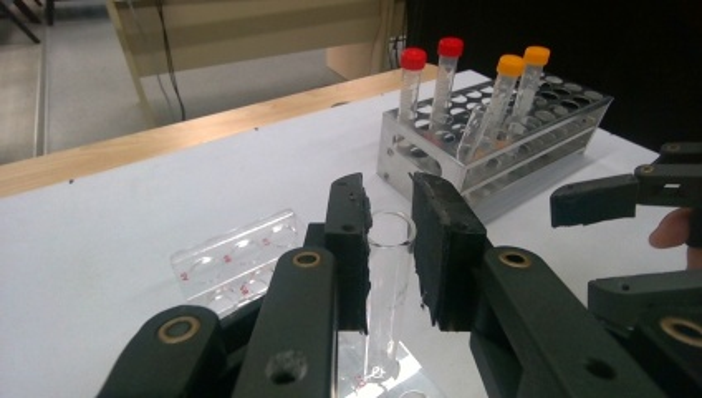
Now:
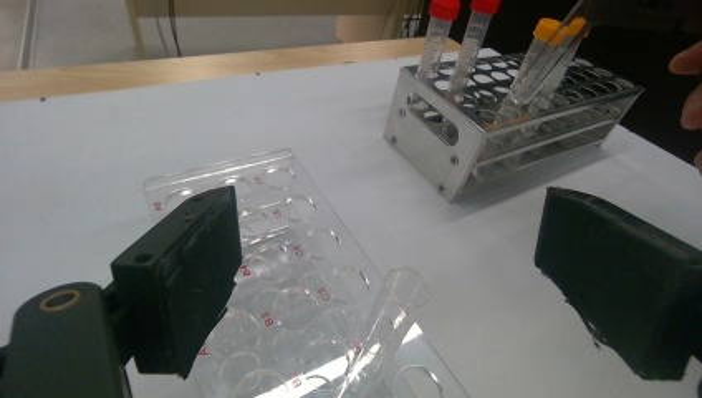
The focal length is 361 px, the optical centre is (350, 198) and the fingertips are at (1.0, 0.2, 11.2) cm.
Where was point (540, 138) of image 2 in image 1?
[521, 158]
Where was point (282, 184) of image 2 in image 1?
[286, 242]
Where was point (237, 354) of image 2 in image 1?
out of view
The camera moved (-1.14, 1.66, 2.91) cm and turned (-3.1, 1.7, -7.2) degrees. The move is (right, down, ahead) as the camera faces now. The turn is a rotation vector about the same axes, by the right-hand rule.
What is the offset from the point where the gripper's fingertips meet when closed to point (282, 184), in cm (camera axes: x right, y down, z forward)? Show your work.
Match in image 1: (286, 242)
Lens distortion: small
Corrected for the turn = (286, 242) rotated by (3.1, -1.7, 7.2) degrees = (271, 214)
Disparity in y = 214 − 184 = 30 px
Pixels from centre = 214 − 198 = 16 px
Depth = (focal length × move down − pixels from centre × move ahead) ÷ disparity = (361 × 1.66 − 16 × 2.91) ÷ 30 = (599.26 − 46.56) ÷ 30 = 552.7 ÷ 30 = 18.4 cm
Right of the camera = (x − centre x) × depth ÷ focal length = (282 − 350) × 18.4 ÷ 361 = -3.5 cm
Down from the camera = (y − centre y) × depth ÷ focal length = (184 − 198) × 18.4 ÷ 361 = -0.7 cm
Offset = (right, down, depth) − fingertips = (-3.5, -0.7, 18.4) − (1.0, 0.2, 11.2) = (-4.5, -0.9, 7.2) cm
Between the fingers? no
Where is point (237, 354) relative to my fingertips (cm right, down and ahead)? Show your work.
Match in image 1: out of view, so can't triangulate
Estimated depth ≈ 12.6 cm
Right of the camera = (x − centre x) × depth ÷ focal length = (237 − 350) × 12.6 ÷ 361 = -3.9 cm
Down from the camera = (y − centre y) × depth ÷ focal length = (354 − 198) × 12.6 ÷ 361 = 5.4 cm
Offset = (right, down, depth) − fingertips = (-3.9, 5.4, 12.6) − (1.0, 0.2, 11.2) = (-4.9, 5.2, 1.4) cm
Between the fingers? no
